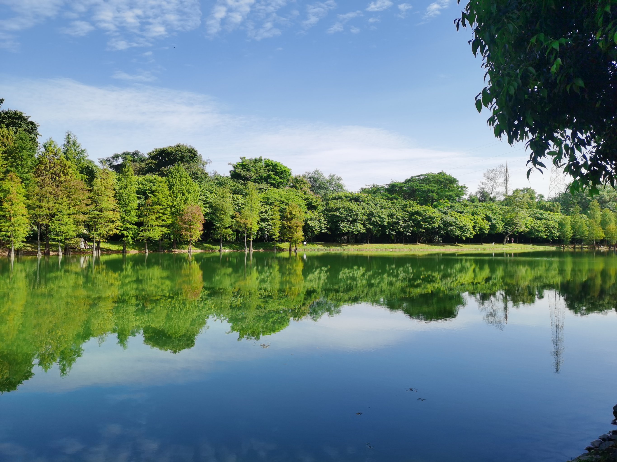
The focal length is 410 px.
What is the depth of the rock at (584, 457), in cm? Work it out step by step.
Opposite edges: (570, 460), (595, 460)
Actual size ≈ 21.8 cm
Apparent size = 595 − 570 = 25 px
Distance from the camera = focal length × actual size ÷ apparent size = 410 × 21.8 ÷ 25 = 357.5 cm
